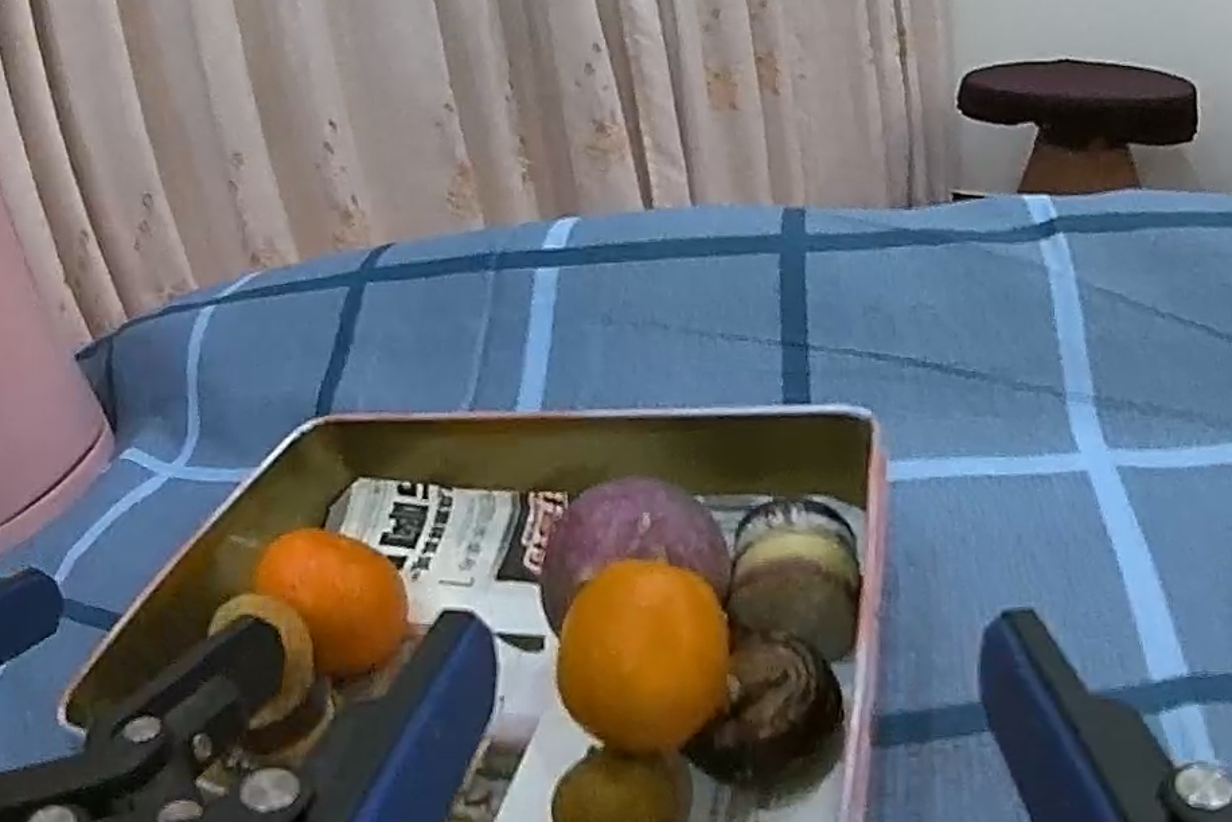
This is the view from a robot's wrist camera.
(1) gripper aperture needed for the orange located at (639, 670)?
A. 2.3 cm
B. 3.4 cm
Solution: B
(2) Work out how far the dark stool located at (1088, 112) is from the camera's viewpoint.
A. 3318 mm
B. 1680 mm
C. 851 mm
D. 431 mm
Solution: B
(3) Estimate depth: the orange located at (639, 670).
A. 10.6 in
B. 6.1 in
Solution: B
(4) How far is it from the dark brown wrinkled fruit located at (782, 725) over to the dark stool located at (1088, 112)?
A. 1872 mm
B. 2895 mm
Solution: A
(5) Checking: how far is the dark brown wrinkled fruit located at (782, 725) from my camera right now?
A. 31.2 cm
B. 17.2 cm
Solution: B
